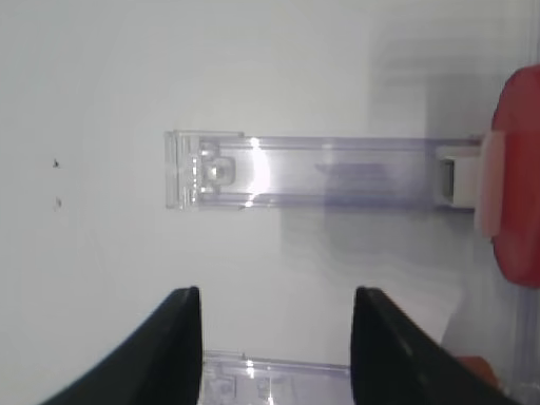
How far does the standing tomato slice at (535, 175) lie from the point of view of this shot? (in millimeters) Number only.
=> 161
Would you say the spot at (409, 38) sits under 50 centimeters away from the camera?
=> Yes
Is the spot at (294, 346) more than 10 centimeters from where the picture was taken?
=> Yes
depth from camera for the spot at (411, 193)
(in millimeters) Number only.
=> 241
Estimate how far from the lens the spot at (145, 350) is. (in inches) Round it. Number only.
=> 3
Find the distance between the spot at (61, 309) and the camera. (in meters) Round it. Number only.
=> 0.28
